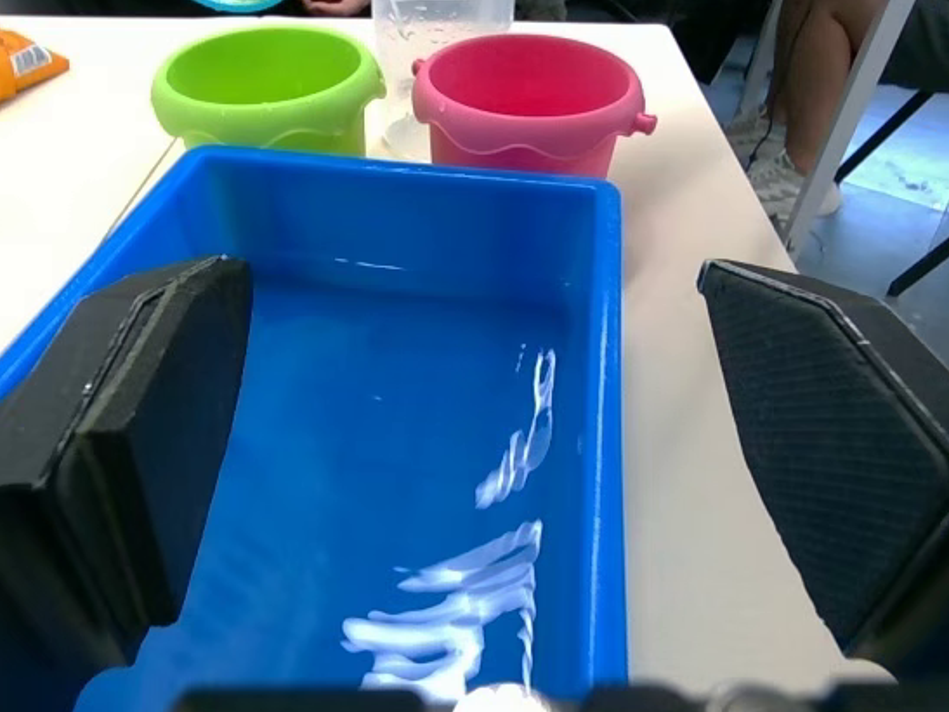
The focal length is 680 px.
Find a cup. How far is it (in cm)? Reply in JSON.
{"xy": [250, 85], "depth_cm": 41.0}
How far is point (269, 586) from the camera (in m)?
0.226
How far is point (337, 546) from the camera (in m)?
0.235
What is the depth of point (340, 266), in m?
0.337
